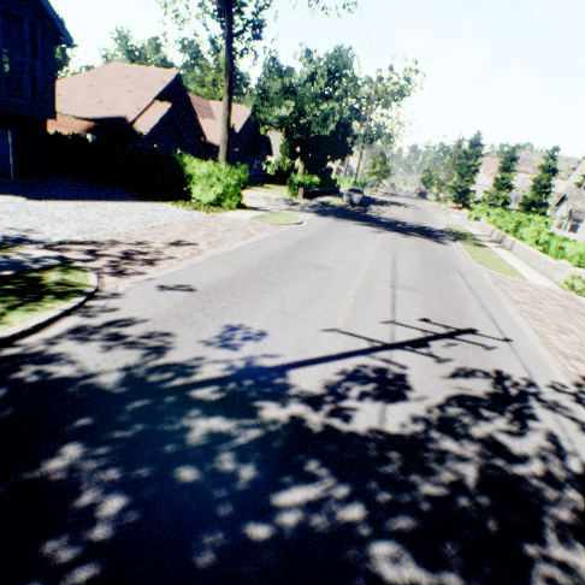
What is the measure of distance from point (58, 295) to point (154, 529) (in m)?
5.35

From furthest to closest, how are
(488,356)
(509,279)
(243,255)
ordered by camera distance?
1. (509,279)
2. (243,255)
3. (488,356)

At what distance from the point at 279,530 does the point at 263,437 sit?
122 centimetres

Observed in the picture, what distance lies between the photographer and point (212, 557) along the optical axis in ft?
10.5

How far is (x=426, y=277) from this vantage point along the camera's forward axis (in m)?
13.9

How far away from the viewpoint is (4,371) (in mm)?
5067

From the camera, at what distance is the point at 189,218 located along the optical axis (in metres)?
17.0

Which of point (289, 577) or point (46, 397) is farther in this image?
point (46, 397)

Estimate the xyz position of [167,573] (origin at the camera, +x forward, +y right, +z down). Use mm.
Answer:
(3043, -971, 2188)

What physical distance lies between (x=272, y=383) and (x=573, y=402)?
537 cm

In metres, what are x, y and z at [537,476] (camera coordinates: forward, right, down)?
(4.79, 3.06, 2.29)

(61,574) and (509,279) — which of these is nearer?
(61,574)

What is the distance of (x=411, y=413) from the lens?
562 cm

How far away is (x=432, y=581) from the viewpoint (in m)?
3.31

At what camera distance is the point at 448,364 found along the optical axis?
291 inches

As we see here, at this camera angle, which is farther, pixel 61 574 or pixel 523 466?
pixel 523 466

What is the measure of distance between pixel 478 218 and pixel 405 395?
151 ft

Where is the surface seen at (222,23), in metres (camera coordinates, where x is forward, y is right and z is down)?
(20.15, -3.70, -14.16)

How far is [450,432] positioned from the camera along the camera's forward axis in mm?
5342

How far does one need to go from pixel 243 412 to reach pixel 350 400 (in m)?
1.63

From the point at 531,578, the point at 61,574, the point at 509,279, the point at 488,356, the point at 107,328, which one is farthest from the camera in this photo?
the point at 509,279

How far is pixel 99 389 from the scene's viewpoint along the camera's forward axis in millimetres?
5018

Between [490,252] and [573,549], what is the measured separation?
2101 centimetres
